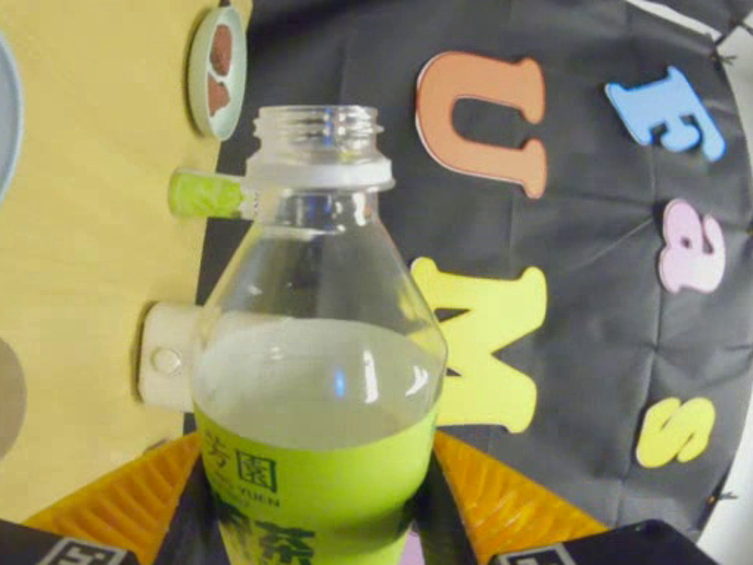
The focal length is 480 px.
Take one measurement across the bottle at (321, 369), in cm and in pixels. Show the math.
Physical span ≈ 5.8 cm
Edges: (195, 369), (444, 369)
Span in the image = 444 − 195 = 249 px
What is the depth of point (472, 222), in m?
0.778
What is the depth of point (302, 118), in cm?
10.3
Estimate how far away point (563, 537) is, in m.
0.075
